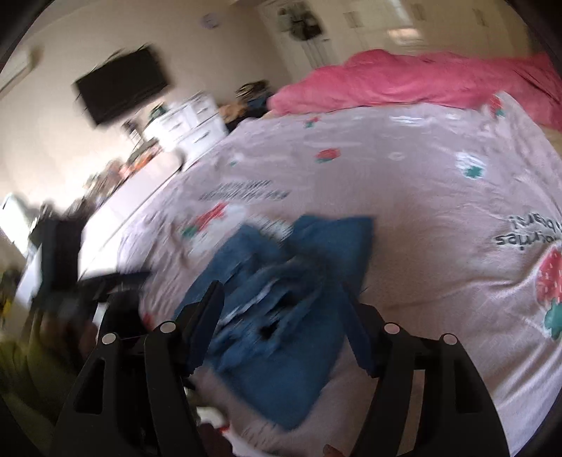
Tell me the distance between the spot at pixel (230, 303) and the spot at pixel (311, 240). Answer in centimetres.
My estimate is 11.5 centimetres.
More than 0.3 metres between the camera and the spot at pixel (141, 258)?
Yes.
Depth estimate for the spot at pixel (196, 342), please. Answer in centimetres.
I'd estimate 7.3 centimetres.
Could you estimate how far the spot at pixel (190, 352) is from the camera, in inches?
It's roughly 2.6 inches from the lens.
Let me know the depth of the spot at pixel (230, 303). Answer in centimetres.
Close to 19.0 centimetres.
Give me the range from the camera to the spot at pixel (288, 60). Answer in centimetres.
Looks like 265.5 centimetres.
